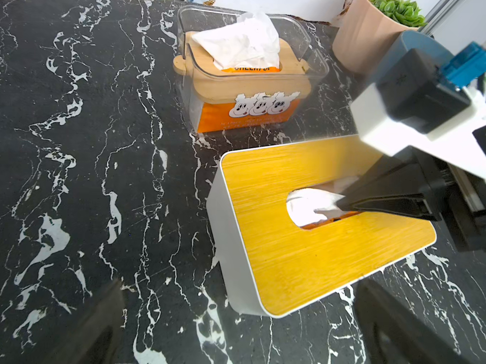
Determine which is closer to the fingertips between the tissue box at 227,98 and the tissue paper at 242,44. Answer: the tissue box
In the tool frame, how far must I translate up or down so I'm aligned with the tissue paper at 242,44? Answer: up: 7.0 cm
